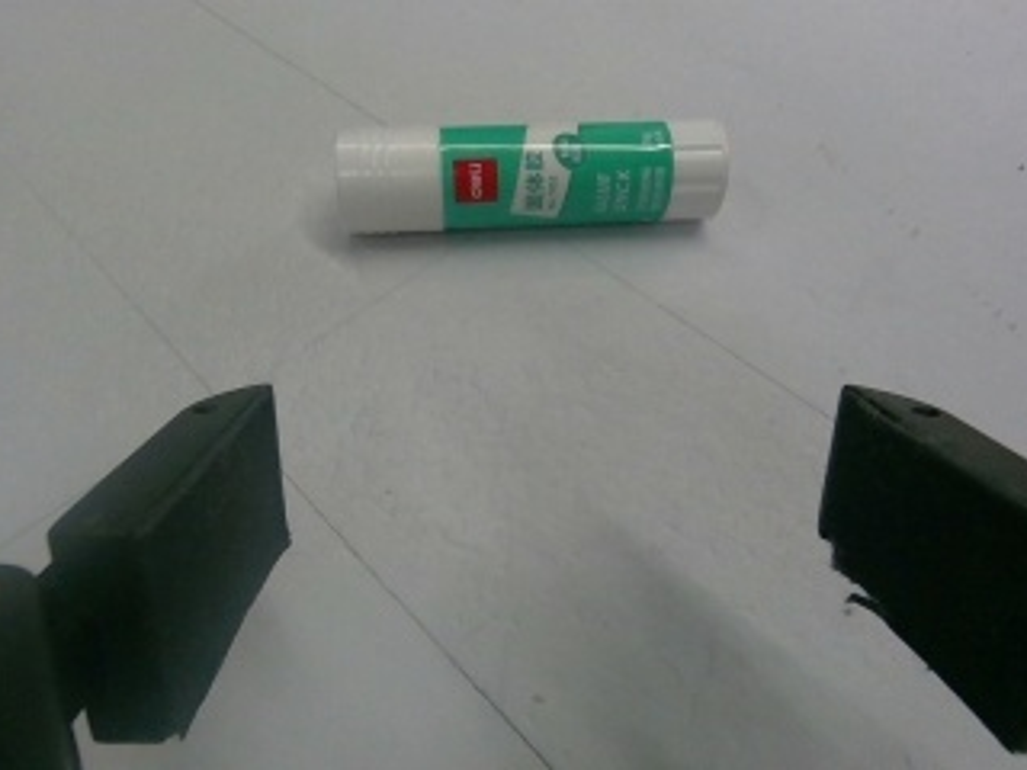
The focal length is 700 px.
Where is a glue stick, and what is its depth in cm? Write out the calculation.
Position in the image: (540, 174)
Endpoints: (338, 182), (726, 169)
Span in pixels = √((726 - 338)² + (182 - 169)²) = 388 px
True span ≈ 9.5 cm
Distance = focal length × true span / span in pixels = 700 × 9.5 / 388 = 17.1 cm
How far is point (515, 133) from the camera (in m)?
0.17
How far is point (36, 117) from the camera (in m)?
0.21
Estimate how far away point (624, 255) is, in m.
0.18
